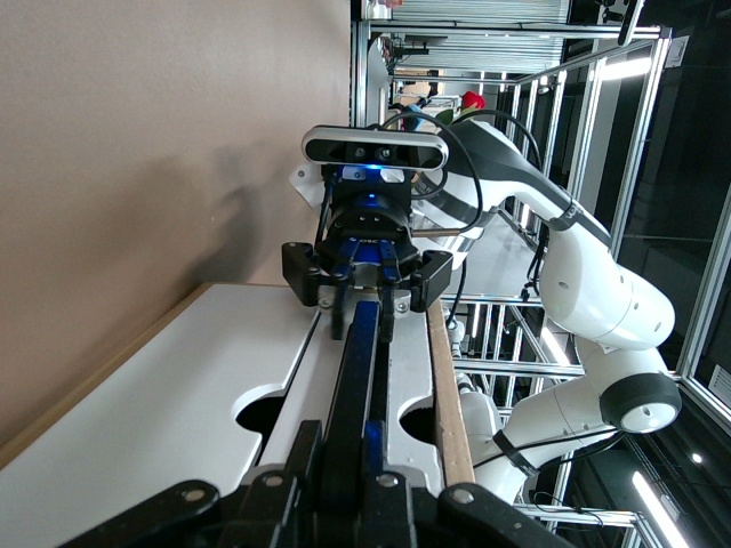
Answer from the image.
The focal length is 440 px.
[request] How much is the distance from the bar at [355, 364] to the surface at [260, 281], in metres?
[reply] Straight line: 0.389 metres.
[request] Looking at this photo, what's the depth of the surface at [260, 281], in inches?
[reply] Roughly 22.2 inches.
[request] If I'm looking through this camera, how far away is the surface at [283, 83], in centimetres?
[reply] 61.6 centimetres from the camera.
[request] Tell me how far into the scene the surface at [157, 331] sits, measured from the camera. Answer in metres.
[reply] Estimated at 0.314 metres.
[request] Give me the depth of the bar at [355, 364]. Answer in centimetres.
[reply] It's about 20.0 centimetres away.
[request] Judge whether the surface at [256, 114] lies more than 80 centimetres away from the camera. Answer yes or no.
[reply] no
